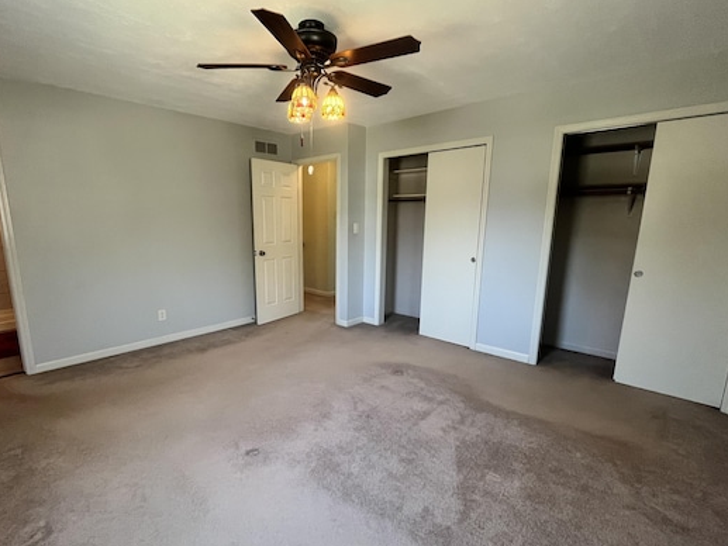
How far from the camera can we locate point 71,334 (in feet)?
9.97

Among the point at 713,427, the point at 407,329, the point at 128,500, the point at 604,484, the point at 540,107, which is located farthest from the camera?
the point at 407,329

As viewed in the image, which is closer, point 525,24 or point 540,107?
point 525,24

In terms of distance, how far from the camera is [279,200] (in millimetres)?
4576

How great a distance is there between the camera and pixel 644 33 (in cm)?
231

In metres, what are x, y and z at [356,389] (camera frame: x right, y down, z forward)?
(-0.07, 0.94, 2.89)

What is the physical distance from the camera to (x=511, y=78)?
9.74 feet

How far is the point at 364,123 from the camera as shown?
4.21 meters

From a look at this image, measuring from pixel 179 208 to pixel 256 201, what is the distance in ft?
3.00

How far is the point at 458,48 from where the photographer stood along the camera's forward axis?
7.97 ft

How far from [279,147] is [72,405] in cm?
351

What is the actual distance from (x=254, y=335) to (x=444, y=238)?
7.80 ft

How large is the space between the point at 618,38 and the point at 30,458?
421 centimetres

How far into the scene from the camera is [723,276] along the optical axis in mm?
2782

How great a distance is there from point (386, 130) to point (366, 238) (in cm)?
125

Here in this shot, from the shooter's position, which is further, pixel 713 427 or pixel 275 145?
pixel 275 145

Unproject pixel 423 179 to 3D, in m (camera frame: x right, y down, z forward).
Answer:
(0.70, -1.16, 4.65)

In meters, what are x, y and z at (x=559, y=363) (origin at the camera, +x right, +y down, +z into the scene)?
(1.82, 0.87, 3.60)

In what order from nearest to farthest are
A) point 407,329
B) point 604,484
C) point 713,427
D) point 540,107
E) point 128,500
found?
point 128,500, point 604,484, point 713,427, point 540,107, point 407,329

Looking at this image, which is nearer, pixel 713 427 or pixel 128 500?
pixel 128 500

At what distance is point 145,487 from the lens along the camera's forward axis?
67.8 inches

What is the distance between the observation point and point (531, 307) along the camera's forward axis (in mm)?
3529

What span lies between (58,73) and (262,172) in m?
2.07
